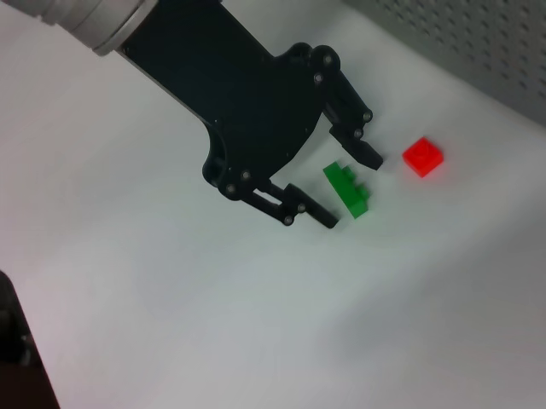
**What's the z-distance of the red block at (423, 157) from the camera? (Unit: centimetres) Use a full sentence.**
Along the camera's viewing axis, the red block at (423, 157) is 28.7 centimetres out.

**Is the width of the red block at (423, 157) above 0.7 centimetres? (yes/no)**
Yes.

